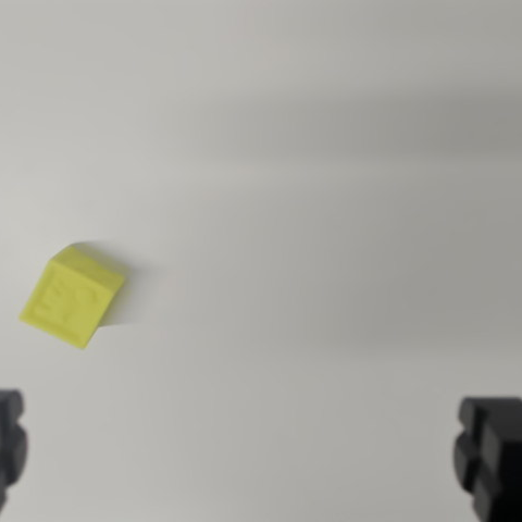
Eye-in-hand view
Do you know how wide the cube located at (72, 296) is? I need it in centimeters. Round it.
around 5 centimeters

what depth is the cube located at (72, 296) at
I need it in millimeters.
around 420 millimeters

